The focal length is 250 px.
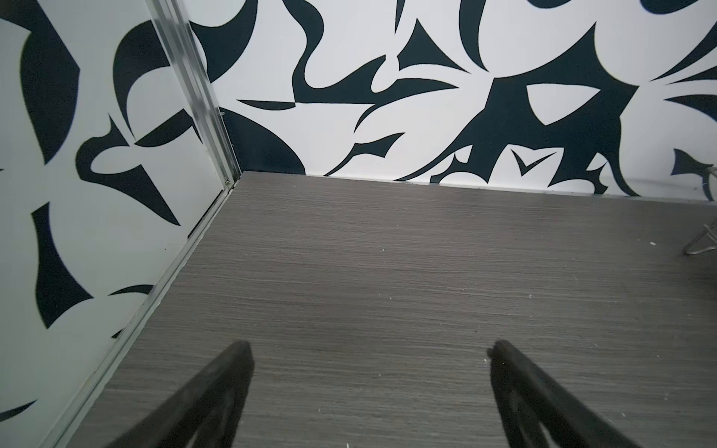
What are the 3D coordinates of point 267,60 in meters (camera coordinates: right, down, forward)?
(-0.162, -0.231, 0.401)

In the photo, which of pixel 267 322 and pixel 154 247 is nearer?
pixel 267 322

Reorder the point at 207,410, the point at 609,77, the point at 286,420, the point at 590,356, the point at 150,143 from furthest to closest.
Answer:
the point at 609,77
the point at 150,143
the point at 590,356
the point at 286,420
the point at 207,410

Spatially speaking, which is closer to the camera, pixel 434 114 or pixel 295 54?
pixel 295 54

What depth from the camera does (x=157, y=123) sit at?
0.365 meters

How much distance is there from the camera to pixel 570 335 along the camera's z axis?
0.296m

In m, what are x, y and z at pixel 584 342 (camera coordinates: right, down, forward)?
(0.252, 0.139, 0.291)

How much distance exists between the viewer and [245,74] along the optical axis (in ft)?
1.362

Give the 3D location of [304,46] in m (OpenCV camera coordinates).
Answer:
(-0.099, -0.243, 0.387)

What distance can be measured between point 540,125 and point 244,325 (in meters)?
0.546

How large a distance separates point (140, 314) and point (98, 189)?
16.6 cm

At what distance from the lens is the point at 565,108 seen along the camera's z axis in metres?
0.427

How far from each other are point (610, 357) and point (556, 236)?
0.175m

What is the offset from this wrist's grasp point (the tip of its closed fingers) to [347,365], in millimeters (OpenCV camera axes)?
(-21, 98, 169)

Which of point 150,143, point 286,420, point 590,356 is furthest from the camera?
point 150,143

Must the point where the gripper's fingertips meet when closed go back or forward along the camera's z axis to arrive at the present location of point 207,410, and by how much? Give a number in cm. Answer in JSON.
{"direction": "back", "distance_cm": 2.2}

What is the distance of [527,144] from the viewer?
1.538 feet

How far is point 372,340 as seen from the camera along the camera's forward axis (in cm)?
28.2

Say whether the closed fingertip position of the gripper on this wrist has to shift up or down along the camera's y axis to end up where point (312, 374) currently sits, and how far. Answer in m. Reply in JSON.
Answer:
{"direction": "down", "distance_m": 0.102}

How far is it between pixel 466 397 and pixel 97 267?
0.437m

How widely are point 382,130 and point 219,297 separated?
0.357 meters

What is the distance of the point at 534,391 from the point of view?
0.071 m

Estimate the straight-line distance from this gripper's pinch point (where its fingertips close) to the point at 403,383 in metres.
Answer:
0.199

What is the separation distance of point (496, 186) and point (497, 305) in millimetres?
284

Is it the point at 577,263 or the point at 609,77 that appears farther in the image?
the point at 609,77

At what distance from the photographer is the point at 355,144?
48.6 centimetres

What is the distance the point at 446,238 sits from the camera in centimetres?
39.6
